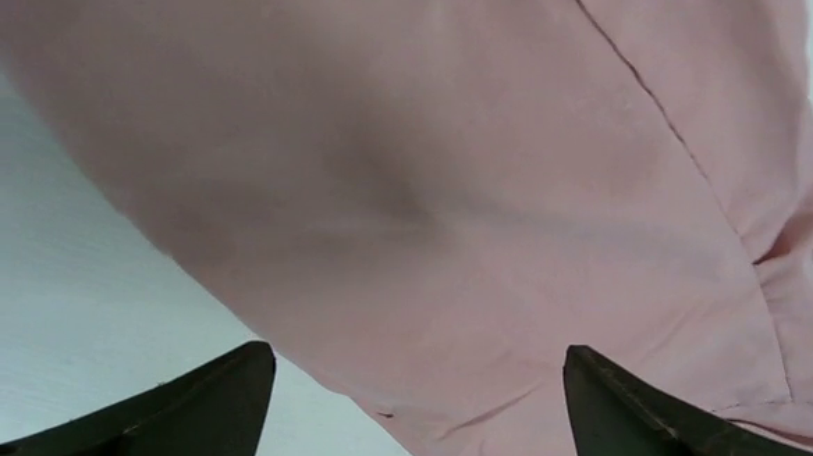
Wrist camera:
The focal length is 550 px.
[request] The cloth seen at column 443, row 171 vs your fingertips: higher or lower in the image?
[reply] Higher
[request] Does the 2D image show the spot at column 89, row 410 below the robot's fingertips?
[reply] Yes
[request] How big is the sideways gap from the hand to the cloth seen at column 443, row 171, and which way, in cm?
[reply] Right 0.8 cm
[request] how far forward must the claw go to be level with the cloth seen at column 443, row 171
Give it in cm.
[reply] About 9.0 cm
